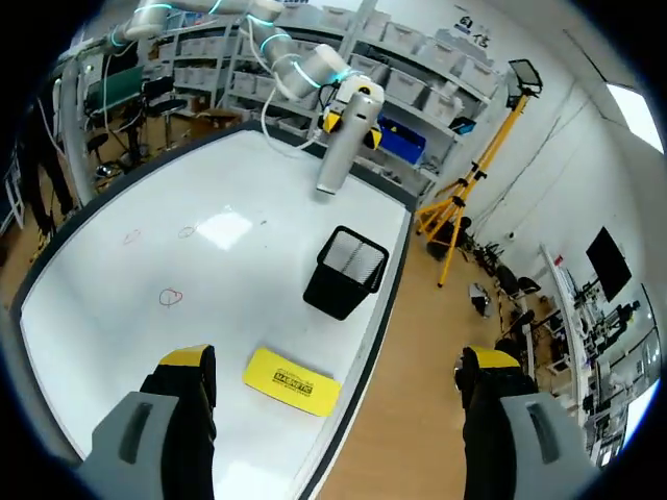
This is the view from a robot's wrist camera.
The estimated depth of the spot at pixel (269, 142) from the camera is 23in.
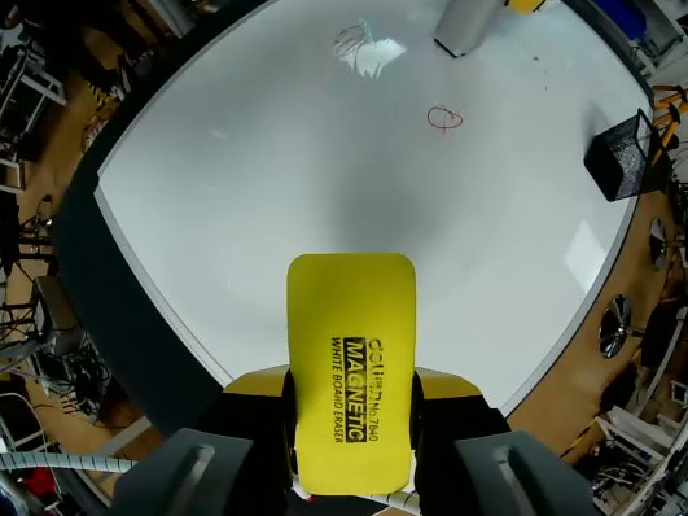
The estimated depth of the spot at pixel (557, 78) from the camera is 9in.
